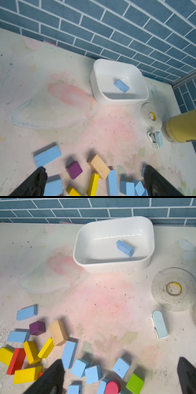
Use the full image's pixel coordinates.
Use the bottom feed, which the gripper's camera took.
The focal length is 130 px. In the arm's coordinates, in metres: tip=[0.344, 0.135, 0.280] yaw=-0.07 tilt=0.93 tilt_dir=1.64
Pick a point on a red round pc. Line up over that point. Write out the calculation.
Red round pc: pixel (112, 389)
Spot straight below the gripper: (136, 360)
Error right in the image ≈ -0.054 m
Error up in the image ≈ -0.055 m
Image right, in the arm's axes = (cos(yaw), sin(yaw)) = (cos(-0.07), sin(-0.07)) = (0.998, -0.070)
Image up, in the arm's axes = (-sin(yaw), cos(yaw)) = (0.070, 0.998)
Move = error right * image right + error up * image up = -0.054 * (0.998, -0.070) + (-0.055) * (0.070, 0.998) = (-0.058, -0.051) m
Goal = tip + move = (0.344, 0.135) + (-0.058, -0.051) = (0.286, 0.084) m
Length of the move = sqrt((-0.058)^2 + (-0.051)^2) = 0.077 m
Lined up already (within 0.02 m)? 0.077 >= 0.02, so no
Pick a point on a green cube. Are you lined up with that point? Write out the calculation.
Green cube: pixel (134, 384)
Spot straight below the gripper: (136, 360)
Error right in the image ≈ -0.005 m
Error up in the image ≈ -0.044 m
Image right, in the arm's axes = (cos(yaw), sin(yaw)) = (cos(-0.07), sin(-0.07)) = (0.998, -0.070)
Image up, in the arm's axes = (-sin(yaw), cos(yaw)) = (0.070, 0.998)
Move = error right * image right + error up * image up = -0.005 * (0.998, -0.070) + (-0.044) * (0.070, 0.998) = (-0.008, -0.044) m
Goal = tip + move = (0.344, 0.135) + (-0.008, -0.044) = (0.336, 0.091) m
Length of the move = sqrt((-0.008)^2 + (-0.044)^2) = 0.045 m
Lined up (within 0.02 m)? 0.045 >= 0.02, so no
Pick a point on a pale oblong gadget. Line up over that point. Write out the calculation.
Pale oblong gadget: pixel (159, 324)
Spot straight below the gripper: (136, 360)
Error right in the image ≈ 0.060 m
Error up in the image ≈ 0.071 m
Image right, in the arm's axes = (cos(yaw), sin(yaw)) = (cos(-0.07), sin(-0.07)) = (0.998, -0.070)
Image up, in the arm's axes = (-sin(yaw), cos(yaw)) = (0.070, 0.998)
Move = error right * image right + error up * image up = 0.060 * (0.998, -0.070) + 0.071 * (0.070, 0.998) = (0.065, 0.067) m
Goal = tip + move = (0.344, 0.135) + (0.065, 0.067) = (0.409, 0.202) m
Length of the move = sqrt(0.065^2 + 0.067^2) = 0.093 m
Lined up already (within 0.02 m)? 0.093 >= 0.02, so no
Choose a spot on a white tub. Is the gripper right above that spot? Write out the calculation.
White tub: pixel (110, 265)
Spot straight below the gripper: (136, 360)
Error right in the image ≈ -0.060 m
Error up in the image ≈ 0.229 m
Image right, in the arm's axes = (cos(yaw), sin(yaw)) = (cos(-0.07), sin(-0.07)) = (0.998, -0.070)
Image up, in the arm's axes = (-sin(yaw), cos(yaw)) = (0.070, 0.998)
Move = error right * image right + error up * image up = -0.060 * (0.998, -0.070) + 0.229 * (0.070, 0.998) = (-0.044, 0.233) m
Goal = tip + move = (0.344, 0.135) + (-0.044, 0.233) = (0.300, 0.368) m
Length of the move = sqrt((-0.044)^2 + 0.233^2) = 0.237 m
Lined up (within 0.02 m)? 0.237 >= 0.02, so no
